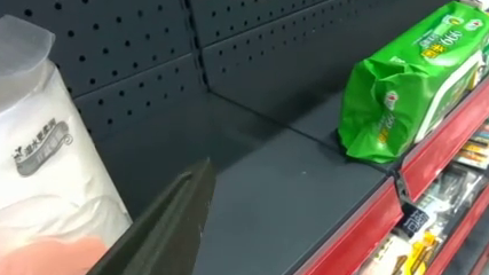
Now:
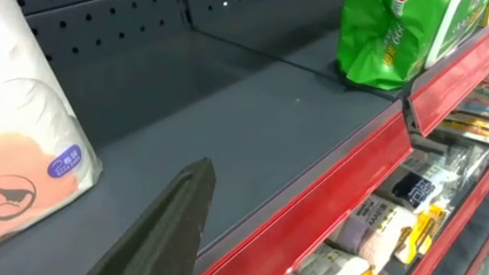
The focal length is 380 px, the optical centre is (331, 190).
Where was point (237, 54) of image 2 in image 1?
[250, 120]
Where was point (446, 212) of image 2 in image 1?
[438, 240]
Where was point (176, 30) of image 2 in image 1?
[194, 92]
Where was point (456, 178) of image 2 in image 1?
[448, 207]
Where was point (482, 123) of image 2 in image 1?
[476, 148]
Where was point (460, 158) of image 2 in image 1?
[453, 187]
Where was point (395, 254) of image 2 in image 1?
out of view
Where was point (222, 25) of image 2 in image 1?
[235, 86]
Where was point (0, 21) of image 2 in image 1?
[82, 159]
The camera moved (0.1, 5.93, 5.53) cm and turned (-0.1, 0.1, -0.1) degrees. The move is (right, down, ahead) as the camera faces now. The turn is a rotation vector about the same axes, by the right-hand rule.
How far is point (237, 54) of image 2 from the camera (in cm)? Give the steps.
Same point in image 1: (250, 120)
Lens distortion: small
With the camera's turn undone = (250, 120) rotated by (0.1, -0.1, 0.1) degrees = (249, 119)
Parallax in y = 119 - 54 = 65 px
Pixels from centre = 119 - 190 = -71 px
Depth = (focal length * move down - pixels from centre * move ahead) / parallax = (380 * 5.93 - (-71) * 5.53) / 65 = (2253.4 - (-392.63)) / 65 = 2646.03 / 65 = 40.7 cm
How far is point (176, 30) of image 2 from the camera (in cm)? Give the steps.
Same point in image 1: (194, 92)
Lens distortion: small
With the camera's turn undone = (194, 92) rotated by (0.1, -0.1, 0.1) degrees = (193, 91)
Parallax in y = 91 - 30 = 61 px
Pixels from centre = 91 - 190 = -99 px
Depth = (focal length * move down - pixels from centre * move ahead) / parallax = (380 * 5.93 - (-99) * 5.53) / 61 = (2253.4 - (-547.47)) / 61 = 2800.87 / 61 = 45.9 cm
